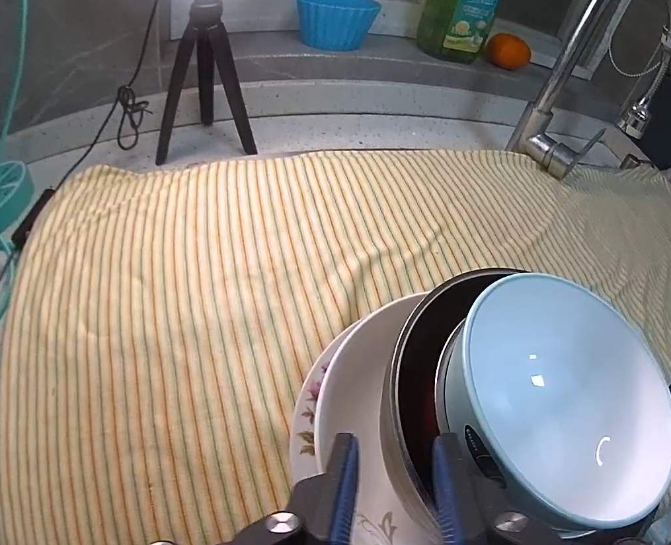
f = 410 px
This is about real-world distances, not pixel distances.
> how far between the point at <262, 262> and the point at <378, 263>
3.5 inches.
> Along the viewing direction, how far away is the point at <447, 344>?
6.0 inches.
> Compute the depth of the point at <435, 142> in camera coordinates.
20.9 inches.
